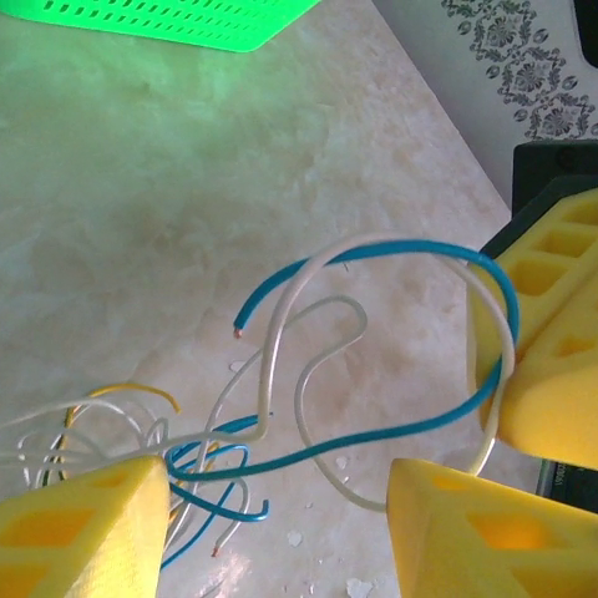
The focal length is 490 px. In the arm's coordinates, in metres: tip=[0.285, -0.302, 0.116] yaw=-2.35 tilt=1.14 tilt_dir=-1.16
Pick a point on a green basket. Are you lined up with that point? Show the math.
Green basket: at (237, 25)
Where the gripper would land if lowered straight down: (85, 530)
Error right in the image: about 0.018 m
Error up in the image: about 0.262 m
Image right, in the arm's axes = (cos(yaw), sin(yaw)) = (cos(-2.35), sin(-2.35)) = (-0.703, -0.711)
Image up, in the arm's axes = (-sin(yaw), cos(yaw)) = (0.711, -0.703)
Move = error right * image right + error up * image up = 0.018 * (-0.703, -0.711) + 0.262 * (0.711, -0.703) = (0.174, -0.197) m
New position = tip + move = (0.285, -0.302) + (0.174, -0.197) = (0.459, -0.499) m
Length of the move = sqrt(0.174^2 + (-0.197)^2) = 0.263 m
Lined up (within 0.02 m)? 0.263 >= 0.02, so no
